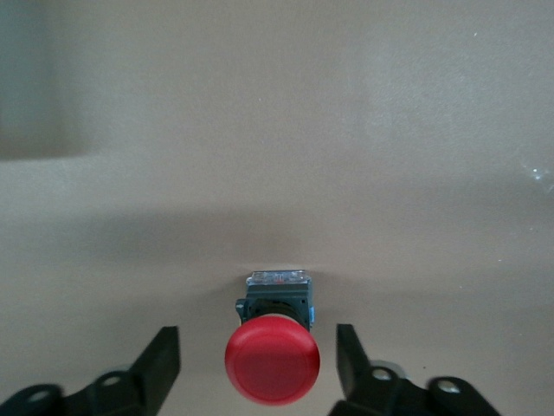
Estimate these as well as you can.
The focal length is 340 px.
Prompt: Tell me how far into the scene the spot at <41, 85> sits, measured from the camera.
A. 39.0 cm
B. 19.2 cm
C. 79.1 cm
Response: B

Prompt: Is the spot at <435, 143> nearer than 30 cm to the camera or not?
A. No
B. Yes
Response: B

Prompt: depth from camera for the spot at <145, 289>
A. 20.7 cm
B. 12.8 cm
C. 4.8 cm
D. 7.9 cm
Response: A

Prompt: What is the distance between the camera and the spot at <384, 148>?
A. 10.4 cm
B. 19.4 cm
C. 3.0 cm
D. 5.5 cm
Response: B

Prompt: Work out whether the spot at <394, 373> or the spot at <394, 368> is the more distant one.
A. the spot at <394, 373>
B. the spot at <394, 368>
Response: B

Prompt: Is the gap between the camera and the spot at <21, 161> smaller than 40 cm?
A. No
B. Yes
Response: B

